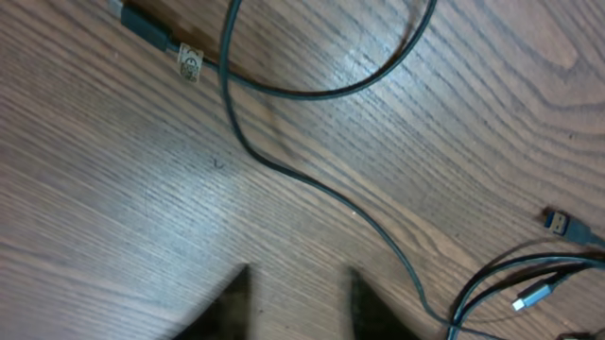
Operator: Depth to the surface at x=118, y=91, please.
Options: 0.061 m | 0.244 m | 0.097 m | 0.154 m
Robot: 0.154 m
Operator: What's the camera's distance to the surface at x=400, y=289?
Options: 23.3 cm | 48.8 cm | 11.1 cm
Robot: 23.3 cm
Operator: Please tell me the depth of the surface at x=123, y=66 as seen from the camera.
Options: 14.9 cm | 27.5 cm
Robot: 14.9 cm
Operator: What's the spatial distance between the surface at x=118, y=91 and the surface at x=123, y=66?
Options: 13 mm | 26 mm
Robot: 13 mm
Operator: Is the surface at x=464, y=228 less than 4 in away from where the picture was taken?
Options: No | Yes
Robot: No
